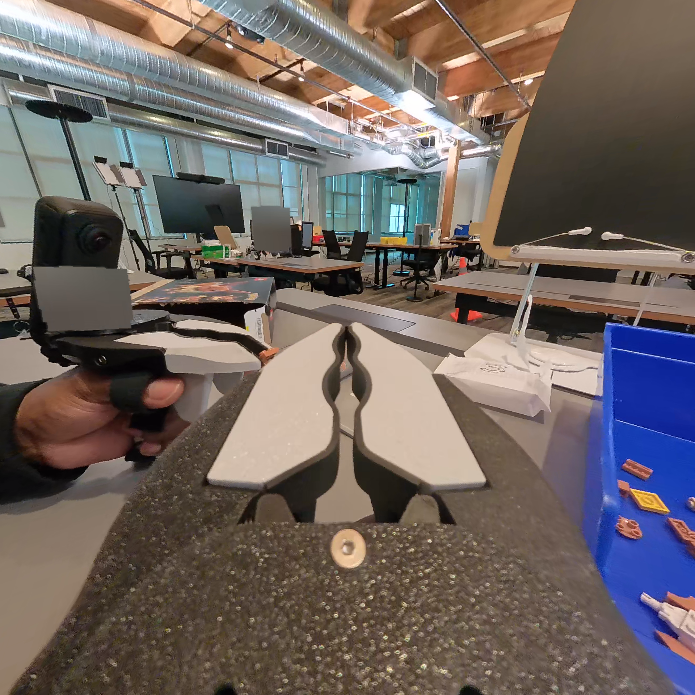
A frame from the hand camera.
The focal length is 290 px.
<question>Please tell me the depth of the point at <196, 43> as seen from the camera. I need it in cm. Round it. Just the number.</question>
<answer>397</answer>
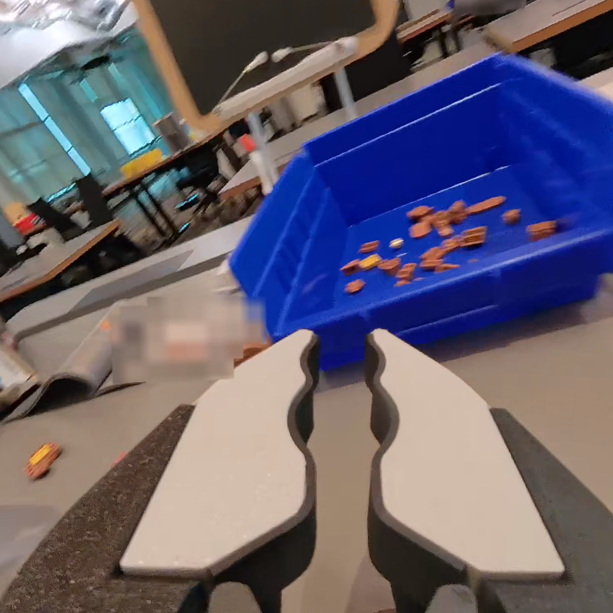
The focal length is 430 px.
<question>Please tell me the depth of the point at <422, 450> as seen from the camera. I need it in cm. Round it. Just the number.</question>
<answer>8</answer>
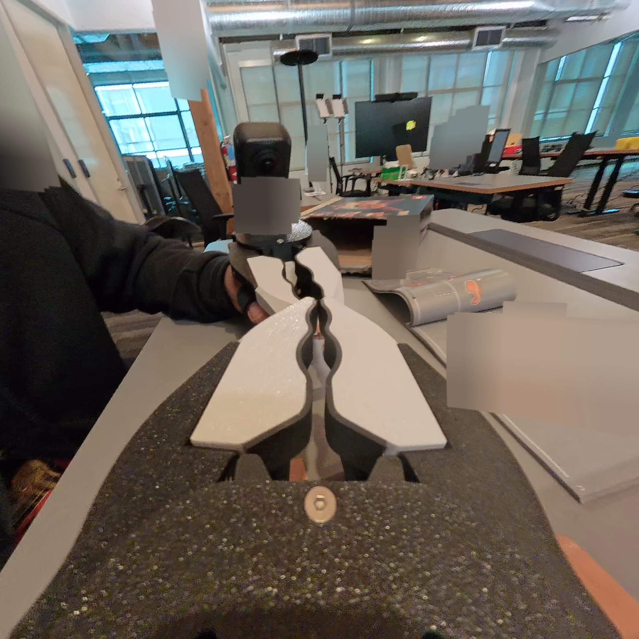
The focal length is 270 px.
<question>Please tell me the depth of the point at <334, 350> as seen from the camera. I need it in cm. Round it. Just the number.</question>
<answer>10</answer>
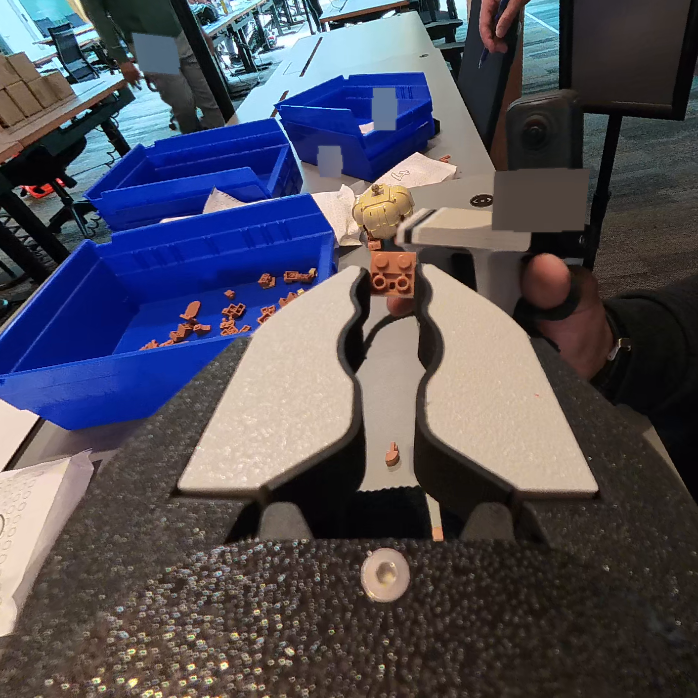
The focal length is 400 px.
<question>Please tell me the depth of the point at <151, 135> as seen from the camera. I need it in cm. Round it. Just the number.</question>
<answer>414</answer>
